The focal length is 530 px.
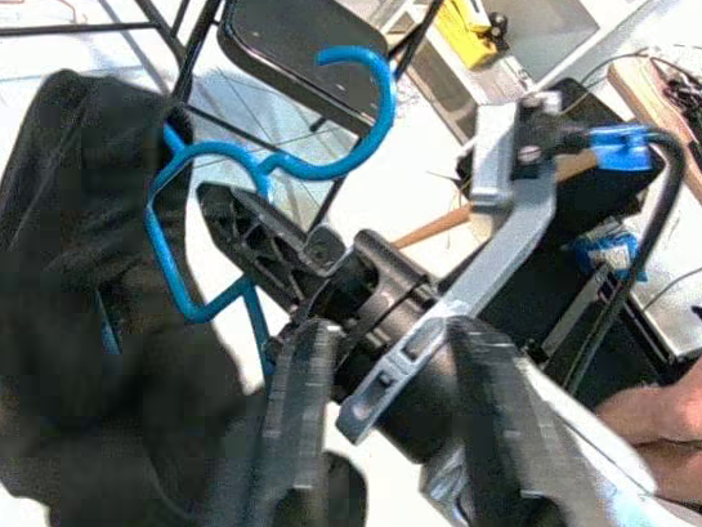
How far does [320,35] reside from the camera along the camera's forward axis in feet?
2.987

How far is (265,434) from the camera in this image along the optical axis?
7.4 centimetres

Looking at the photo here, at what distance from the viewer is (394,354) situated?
140 millimetres

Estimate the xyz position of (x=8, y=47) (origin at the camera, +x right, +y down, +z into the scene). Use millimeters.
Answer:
(-630, -398, 976)

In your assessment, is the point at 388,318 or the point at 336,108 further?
the point at 336,108

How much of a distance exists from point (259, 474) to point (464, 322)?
60mm

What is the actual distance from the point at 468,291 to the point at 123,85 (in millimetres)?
168

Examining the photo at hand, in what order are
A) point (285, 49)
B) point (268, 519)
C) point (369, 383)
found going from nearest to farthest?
point (268, 519), point (369, 383), point (285, 49)

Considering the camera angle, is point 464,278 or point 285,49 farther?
point 285,49

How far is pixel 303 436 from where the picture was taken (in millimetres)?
74

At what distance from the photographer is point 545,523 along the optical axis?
67mm

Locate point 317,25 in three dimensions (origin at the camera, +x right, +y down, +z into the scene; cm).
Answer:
(-5.8, -41.1, 91.7)

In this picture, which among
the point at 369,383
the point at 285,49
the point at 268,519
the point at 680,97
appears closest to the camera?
the point at 268,519

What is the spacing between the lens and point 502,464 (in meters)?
0.073

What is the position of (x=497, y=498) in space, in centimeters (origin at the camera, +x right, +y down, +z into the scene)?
(2.1, 3.3, 7.4)

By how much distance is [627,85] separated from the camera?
1025 millimetres

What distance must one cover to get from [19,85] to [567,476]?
3.744 feet

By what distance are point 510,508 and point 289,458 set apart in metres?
0.030

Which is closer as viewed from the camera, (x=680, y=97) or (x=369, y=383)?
(x=369, y=383)

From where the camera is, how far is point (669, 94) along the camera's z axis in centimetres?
114.9

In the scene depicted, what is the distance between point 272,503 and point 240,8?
89.2 centimetres

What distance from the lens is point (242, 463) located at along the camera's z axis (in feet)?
0.235

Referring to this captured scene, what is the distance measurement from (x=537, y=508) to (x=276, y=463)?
1.36 inches
